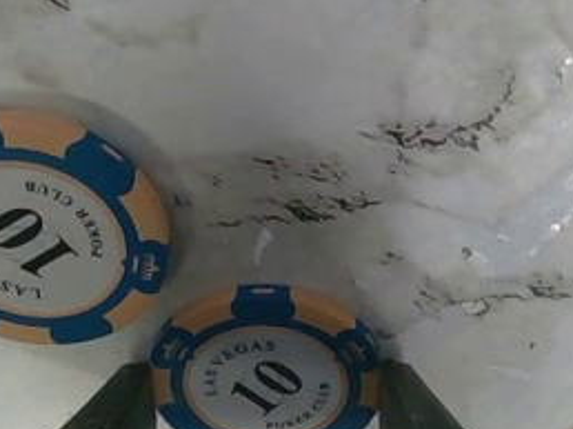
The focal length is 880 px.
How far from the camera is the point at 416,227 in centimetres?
13.2

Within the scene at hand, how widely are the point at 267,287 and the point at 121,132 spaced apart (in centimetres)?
3.4

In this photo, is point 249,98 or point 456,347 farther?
point 456,347

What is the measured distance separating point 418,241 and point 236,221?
0.028 m

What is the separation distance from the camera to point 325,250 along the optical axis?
0.134 meters

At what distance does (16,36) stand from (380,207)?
56 mm

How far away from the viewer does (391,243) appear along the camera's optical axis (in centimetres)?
13.3

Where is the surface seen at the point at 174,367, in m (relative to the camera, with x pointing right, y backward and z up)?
(-0.019, -0.146, -0.026)

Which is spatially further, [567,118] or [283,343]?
[283,343]

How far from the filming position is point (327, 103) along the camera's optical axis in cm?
12.0

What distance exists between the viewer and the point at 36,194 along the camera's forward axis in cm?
12.7

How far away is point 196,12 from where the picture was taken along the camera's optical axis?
11.3cm

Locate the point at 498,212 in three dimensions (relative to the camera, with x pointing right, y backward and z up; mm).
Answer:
(32, -130, 0)

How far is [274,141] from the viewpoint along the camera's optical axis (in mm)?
124

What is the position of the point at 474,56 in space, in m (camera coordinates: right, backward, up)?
(0.025, -0.116, 0.021)

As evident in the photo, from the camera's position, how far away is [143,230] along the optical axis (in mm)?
129

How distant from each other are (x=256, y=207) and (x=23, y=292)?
3.9 cm

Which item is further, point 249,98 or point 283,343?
point 283,343

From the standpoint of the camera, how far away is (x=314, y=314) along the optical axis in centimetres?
13.9

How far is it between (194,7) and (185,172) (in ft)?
0.081
